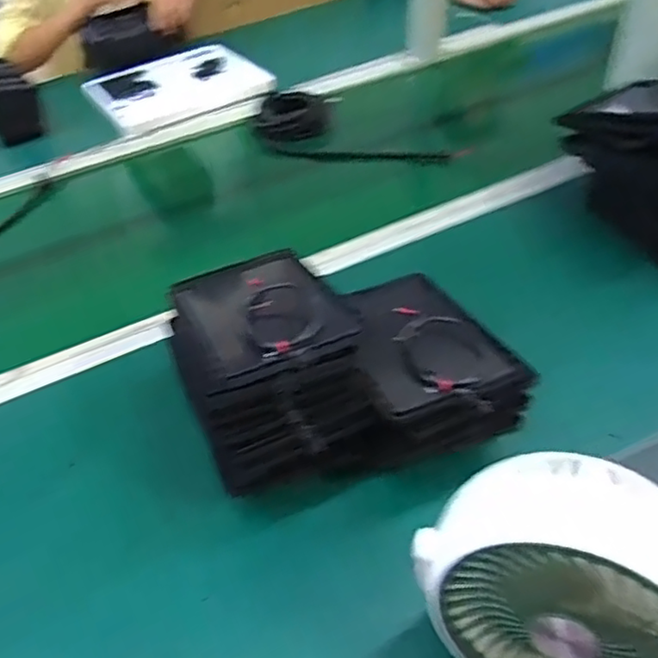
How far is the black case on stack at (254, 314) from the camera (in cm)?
48.7
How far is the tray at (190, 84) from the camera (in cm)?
116.5
